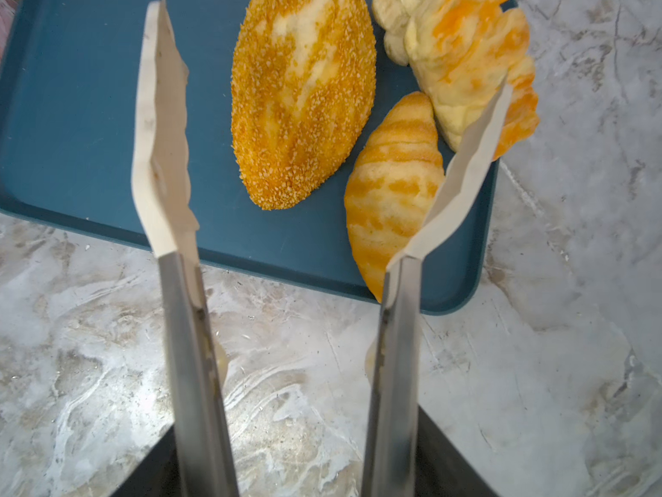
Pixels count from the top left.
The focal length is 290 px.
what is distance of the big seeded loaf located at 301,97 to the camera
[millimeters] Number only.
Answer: 168
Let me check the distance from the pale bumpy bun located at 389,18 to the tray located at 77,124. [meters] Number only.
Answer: 0.244
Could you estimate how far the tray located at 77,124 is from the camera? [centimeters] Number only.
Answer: 20.0
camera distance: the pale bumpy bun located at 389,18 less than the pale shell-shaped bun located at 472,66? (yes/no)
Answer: No.
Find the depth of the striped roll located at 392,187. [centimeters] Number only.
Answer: 18.7
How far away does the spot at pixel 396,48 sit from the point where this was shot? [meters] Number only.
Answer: 0.221
